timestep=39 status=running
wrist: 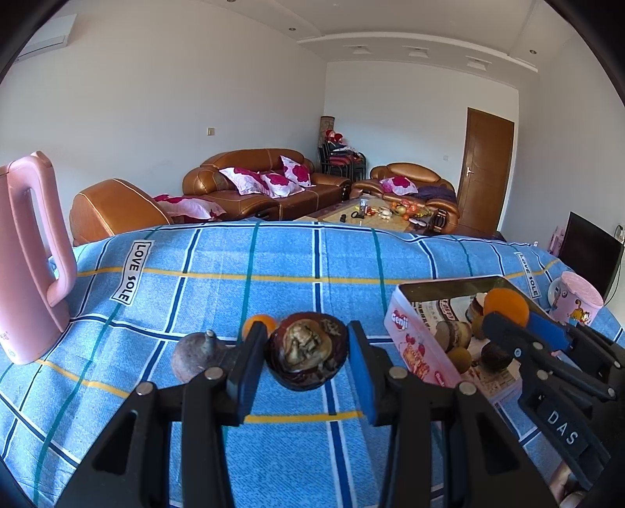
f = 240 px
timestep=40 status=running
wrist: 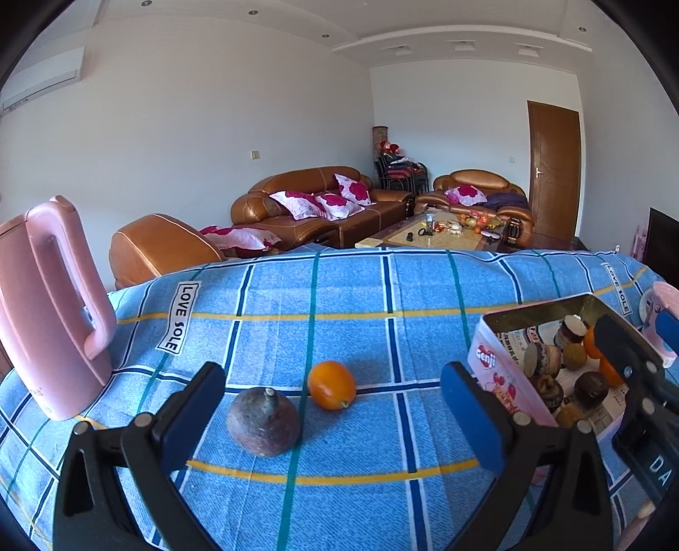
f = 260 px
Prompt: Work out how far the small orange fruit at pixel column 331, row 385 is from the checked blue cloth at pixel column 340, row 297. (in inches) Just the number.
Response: 4.2

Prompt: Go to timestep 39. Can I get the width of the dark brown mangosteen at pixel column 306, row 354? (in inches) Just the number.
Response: 1.4

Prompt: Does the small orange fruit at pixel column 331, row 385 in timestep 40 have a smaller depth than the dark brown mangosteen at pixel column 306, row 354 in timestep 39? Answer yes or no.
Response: No.

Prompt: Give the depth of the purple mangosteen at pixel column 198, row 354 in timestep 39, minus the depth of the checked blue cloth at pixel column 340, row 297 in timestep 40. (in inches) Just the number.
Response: -4.8

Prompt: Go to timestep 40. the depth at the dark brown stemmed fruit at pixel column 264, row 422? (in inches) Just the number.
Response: 5.4

